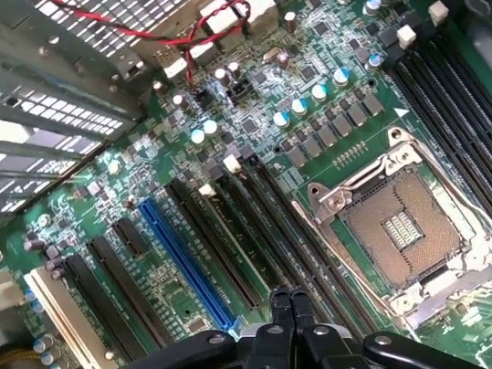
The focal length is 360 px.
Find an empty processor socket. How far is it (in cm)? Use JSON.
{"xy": [405, 229], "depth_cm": 20.7}
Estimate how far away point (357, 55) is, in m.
0.21
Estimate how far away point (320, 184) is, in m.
0.21
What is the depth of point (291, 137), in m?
0.21
